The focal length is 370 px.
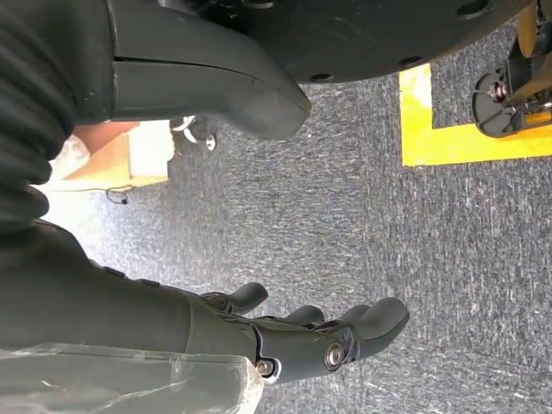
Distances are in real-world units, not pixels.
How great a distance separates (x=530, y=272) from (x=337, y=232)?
41.2 centimetres

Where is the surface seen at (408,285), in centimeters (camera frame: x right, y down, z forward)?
(26.8, 16.0, 72.9)

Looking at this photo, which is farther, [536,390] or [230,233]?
[230,233]

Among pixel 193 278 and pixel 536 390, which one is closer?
pixel 536 390

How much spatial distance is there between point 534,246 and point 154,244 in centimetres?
155.8

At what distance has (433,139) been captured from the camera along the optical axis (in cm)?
67.1

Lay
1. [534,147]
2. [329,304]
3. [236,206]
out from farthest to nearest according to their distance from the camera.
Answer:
[236,206]
[329,304]
[534,147]

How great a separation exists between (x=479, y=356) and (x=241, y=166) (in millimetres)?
819

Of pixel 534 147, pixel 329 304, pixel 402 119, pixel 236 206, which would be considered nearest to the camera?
pixel 534 147

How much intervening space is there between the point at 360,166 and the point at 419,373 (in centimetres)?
44.6

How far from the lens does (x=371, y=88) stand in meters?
0.774

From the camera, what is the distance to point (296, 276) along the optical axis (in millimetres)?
999

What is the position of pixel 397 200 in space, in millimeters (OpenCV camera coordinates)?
(248, -13, 741)

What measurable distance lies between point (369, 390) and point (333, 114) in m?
0.639

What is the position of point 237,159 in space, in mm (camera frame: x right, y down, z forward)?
(-118, -148, 1189)

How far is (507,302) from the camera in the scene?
58.1 centimetres

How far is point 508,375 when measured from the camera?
1.915 ft

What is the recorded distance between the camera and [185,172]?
1.485 meters

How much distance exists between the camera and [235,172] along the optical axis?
120.5cm

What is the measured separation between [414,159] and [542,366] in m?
0.406

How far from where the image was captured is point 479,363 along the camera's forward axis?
623mm

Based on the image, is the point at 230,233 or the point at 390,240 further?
the point at 230,233

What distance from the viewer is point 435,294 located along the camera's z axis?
2.239 ft
